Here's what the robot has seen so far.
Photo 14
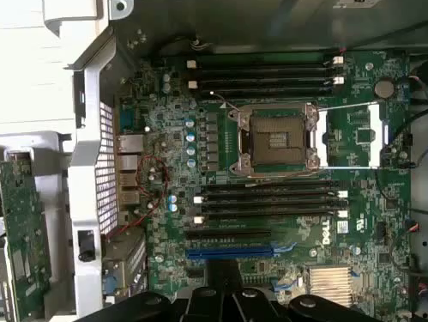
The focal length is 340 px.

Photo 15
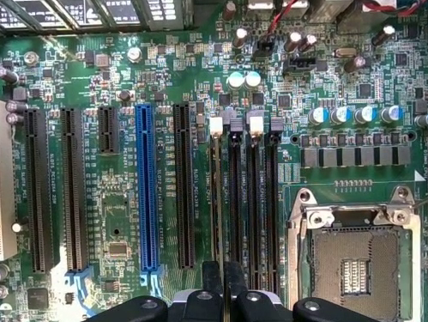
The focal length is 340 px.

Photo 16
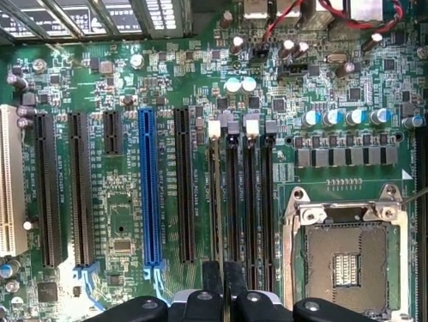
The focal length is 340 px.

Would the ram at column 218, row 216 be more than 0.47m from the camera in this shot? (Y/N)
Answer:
N
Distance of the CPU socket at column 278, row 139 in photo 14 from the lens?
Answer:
0.361m
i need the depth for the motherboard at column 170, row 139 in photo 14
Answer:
0.357m
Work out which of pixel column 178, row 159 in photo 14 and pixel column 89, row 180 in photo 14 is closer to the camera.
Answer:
pixel column 89, row 180 in photo 14
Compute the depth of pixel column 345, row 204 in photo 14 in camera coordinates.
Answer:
0.363m
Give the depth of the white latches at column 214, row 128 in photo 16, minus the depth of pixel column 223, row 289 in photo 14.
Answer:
0.072m
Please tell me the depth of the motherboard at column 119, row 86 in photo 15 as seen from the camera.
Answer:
0.191m
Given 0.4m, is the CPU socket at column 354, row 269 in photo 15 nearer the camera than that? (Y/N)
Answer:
Y
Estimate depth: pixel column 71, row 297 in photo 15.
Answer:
0.186m
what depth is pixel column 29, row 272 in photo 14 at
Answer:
0.312m
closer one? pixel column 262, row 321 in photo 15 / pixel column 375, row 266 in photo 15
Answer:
pixel column 262, row 321 in photo 15
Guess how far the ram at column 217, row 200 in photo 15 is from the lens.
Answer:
0.188m
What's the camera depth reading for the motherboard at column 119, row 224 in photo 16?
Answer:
0.201m
